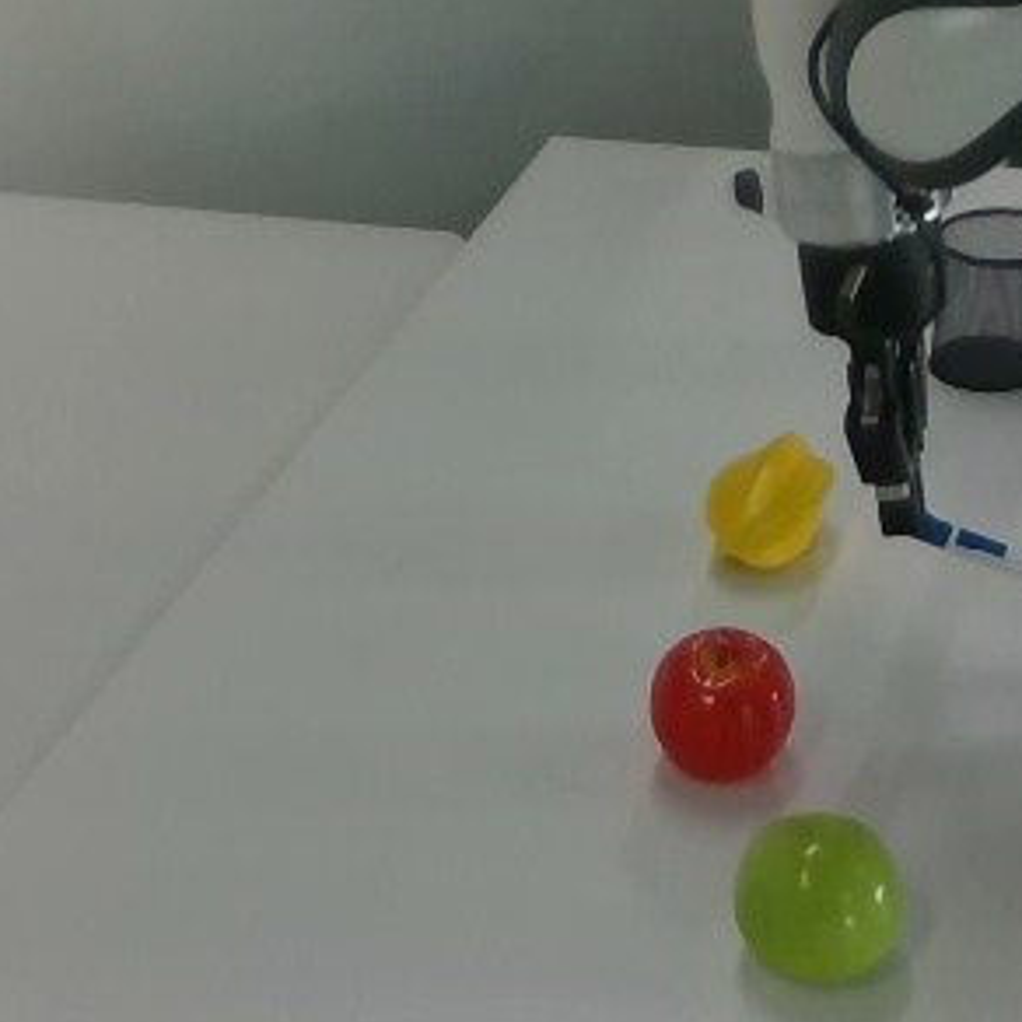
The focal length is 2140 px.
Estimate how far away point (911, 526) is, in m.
1.189
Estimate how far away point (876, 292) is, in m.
1.103
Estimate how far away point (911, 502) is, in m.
1.184
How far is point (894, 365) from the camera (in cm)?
112.5
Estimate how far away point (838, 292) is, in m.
1.110
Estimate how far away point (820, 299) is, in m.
1.122
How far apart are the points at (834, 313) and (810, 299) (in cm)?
1.9
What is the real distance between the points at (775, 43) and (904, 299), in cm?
14.8
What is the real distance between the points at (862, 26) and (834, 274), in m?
0.183
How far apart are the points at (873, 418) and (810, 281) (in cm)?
8.0
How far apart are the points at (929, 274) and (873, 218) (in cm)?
5.1
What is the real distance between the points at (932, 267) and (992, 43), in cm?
20.5
